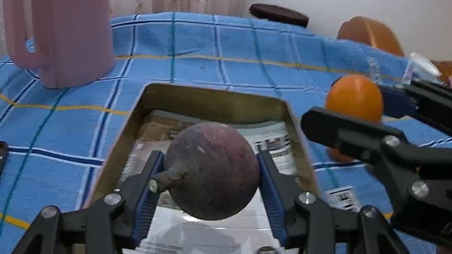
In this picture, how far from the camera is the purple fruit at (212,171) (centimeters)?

9.1 cm.

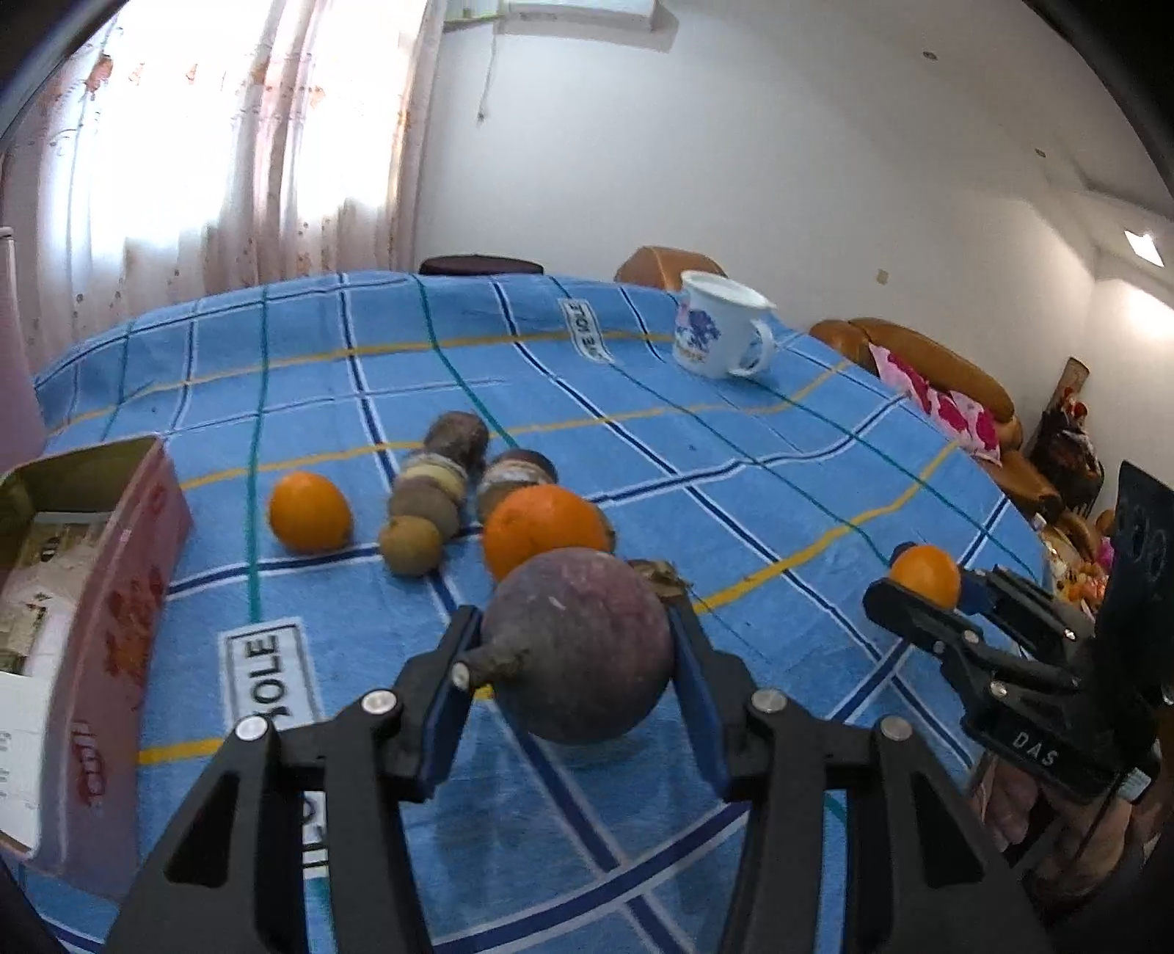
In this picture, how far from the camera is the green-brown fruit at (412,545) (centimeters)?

16.6 cm.

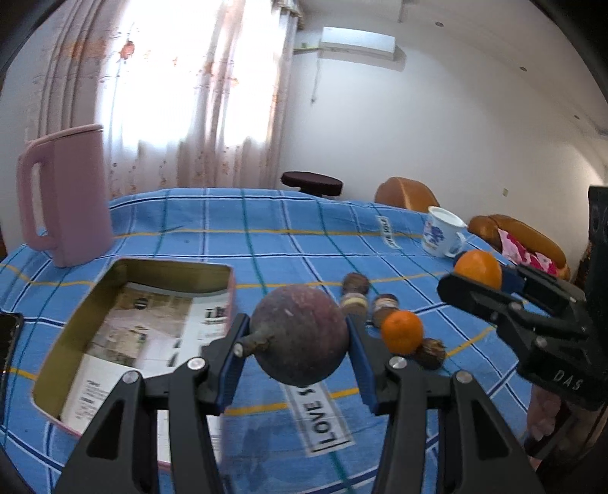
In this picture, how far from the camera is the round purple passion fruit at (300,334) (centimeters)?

9.1 cm.

